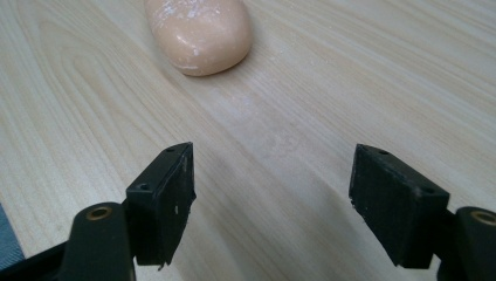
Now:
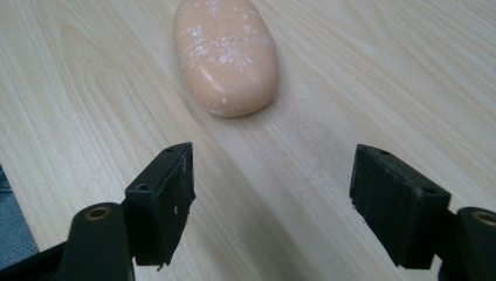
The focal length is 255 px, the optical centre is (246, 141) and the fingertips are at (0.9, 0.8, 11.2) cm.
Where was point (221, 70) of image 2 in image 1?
[190, 24]
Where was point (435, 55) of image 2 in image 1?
out of view
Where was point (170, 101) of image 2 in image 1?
[146, 71]
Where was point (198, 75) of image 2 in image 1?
[168, 32]
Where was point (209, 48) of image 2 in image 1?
[177, 7]
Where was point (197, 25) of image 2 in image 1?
out of view
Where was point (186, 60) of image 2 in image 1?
[156, 22]
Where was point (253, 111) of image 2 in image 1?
[229, 67]
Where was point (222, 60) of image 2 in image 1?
[191, 14]
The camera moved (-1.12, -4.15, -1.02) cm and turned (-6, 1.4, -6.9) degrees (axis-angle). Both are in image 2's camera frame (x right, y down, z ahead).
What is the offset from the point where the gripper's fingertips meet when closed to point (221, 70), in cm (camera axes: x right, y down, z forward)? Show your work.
Match in image 1: (190, 24)
Lens distortion: small
Without the rotation = (190, 24) rotated by (6, -1.4, 6.9) degrees = (197, -18)
Shift in y = -18 - 70 = -88 px
Pixels from centre = -18 - 141 = -159 px
Depth = (focal length × move down - pixels from centre × move ahead) / shift = (255 × (-4.15) - (-159) × (-1.02)) / (-88) = (-1058.25 - 162.18) / (-88) = -1220.43 / (-88) = 13.9 cm
Right of the camera = (x - centre x) × depth / focal length = (221 - 246) × 13.9 / 255 = -1.4 cm
Down from the camera = (y - centre y) × depth / focal length = (70 - 141) × 13.9 / 255 = -3.9 cm
Offset = (right, down, depth) - fingertips = (-1.4, -3.9, 13.9) - (0.9, 0.8, 11.2) = (-2.3, -4.7, 2.7) cm
Would the fingertips close on that exact spot? no
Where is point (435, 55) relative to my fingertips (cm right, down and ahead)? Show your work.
Match in image 1: out of view, so can't triangulate
Estimated depth ≈ 17.1 cm
Right of the camera = (x - centre x) × depth / focal length = (435 - 246) × 17.1 / 255 = 12.7 cm
Down from the camera = (y - centre y) × depth / focal length = (55 - 141) × 17.1 / 255 = -5.8 cm
Offset = (right, down, depth) - fingertips = (12.7, -5.8, 17.1) - (0.9, 0.8, 11.2) = (11.8, -6.6, 5.9) cm
Would the fingertips close on that exact spot? no
